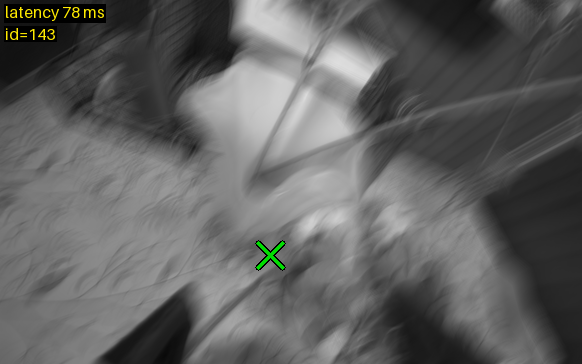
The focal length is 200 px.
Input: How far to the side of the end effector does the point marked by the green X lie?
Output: 2.9 centimeters to the left, more or less.
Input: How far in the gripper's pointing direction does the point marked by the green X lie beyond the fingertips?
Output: Something like 15.1 centimeters.
